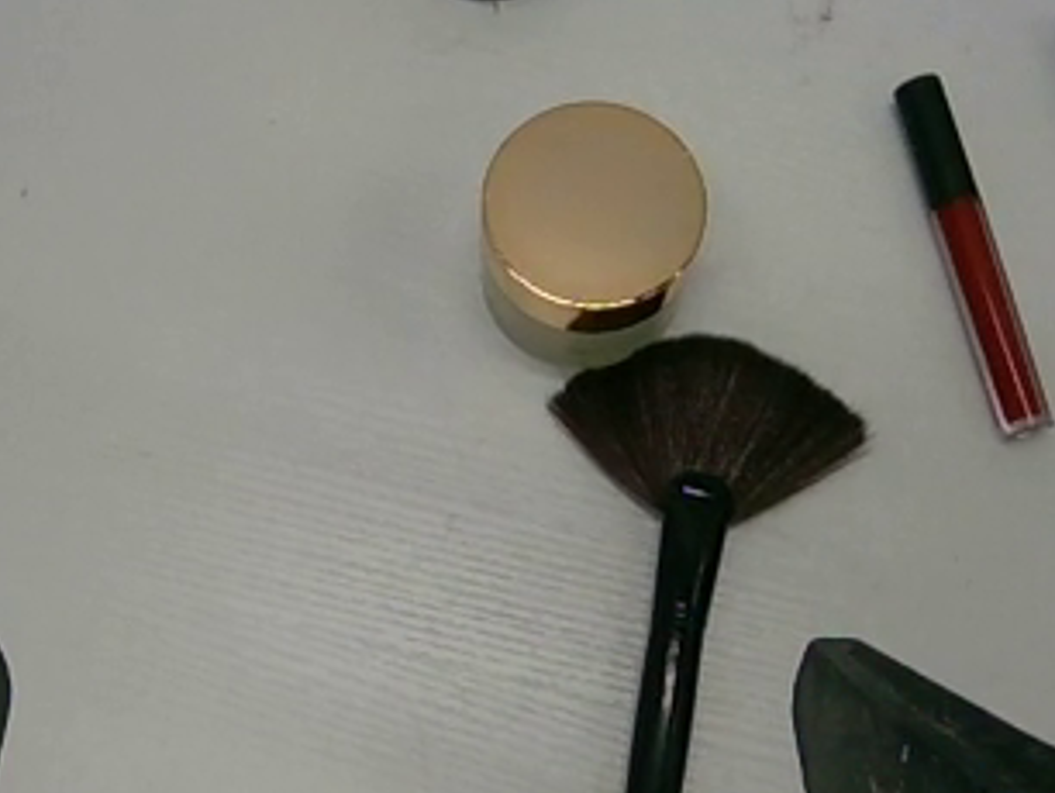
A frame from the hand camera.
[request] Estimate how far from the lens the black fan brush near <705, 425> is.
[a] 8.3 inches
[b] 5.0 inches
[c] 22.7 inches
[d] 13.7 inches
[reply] d
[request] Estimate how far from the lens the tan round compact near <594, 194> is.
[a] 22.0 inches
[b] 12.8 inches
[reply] b
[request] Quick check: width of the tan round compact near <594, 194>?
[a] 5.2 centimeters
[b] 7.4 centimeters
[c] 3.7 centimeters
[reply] a
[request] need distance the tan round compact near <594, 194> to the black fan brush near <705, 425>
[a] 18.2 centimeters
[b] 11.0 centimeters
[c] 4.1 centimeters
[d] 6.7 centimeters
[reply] d
